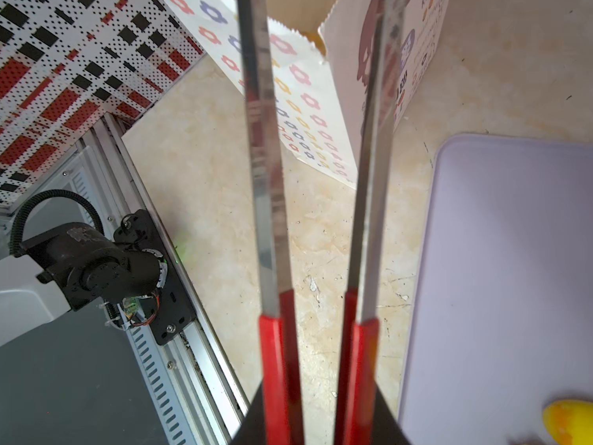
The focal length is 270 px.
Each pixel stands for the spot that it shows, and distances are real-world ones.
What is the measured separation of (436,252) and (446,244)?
15 millimetres

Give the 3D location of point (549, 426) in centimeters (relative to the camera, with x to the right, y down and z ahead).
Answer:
(24.9, 18.8, 24.7)

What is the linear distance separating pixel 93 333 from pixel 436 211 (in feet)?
1.83

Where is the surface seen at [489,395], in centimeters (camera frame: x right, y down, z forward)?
(20.9, 17.5, 27.6)

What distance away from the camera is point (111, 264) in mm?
329

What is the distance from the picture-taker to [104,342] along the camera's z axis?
0.46 meters

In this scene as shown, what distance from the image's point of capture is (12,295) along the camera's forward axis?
0.876 ft

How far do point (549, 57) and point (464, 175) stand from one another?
17.4 centimetres

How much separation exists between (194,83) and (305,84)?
1.341 ft

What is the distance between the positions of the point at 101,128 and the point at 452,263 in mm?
645

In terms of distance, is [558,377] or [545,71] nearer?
[558,377]

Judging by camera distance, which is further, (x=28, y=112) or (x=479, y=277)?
(x=28, y=112)

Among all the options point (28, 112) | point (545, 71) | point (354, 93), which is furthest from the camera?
point (28, 112)

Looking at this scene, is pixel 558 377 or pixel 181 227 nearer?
pixel 558 377

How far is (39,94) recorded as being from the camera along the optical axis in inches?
18.07

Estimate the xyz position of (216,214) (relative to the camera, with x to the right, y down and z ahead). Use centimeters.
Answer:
(-12.3, -1.2, 42.6)

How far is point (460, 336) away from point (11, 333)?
460mm

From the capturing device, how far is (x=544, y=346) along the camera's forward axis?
265mm

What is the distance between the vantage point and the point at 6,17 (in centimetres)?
37.4

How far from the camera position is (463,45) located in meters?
0.33

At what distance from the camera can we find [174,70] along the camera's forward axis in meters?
0.54

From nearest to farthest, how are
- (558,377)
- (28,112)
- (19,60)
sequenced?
1. (558,377)
2. (19,60)
3. (28,112)

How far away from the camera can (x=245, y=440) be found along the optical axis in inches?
2.54
